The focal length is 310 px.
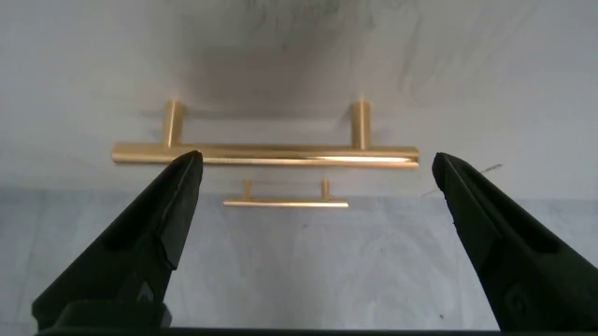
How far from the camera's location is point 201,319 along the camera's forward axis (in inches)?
20.25

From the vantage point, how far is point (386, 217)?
56.1 centimetres

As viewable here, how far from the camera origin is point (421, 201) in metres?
0.57

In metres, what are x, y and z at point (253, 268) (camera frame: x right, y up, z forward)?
(-0.080, -0.181, 0.539)

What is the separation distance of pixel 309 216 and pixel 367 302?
179 millimetres

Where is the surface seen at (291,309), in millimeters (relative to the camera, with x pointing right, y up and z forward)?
(-12, -246, 523)

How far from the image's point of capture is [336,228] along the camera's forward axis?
0.56 metres

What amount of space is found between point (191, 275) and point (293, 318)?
193mm

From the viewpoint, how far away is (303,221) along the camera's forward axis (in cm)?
55.9

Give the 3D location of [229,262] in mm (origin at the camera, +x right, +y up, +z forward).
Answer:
(-123, -172, 541)

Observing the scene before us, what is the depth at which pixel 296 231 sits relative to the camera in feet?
1.82

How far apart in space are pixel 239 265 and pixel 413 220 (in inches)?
12.78

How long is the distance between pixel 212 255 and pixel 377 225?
0.993 feet

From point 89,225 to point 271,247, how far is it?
0.34 m

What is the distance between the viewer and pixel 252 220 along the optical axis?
0.56 m

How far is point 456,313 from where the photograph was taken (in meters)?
0.52

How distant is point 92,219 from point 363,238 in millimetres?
499

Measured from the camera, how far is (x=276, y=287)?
20.91 inches
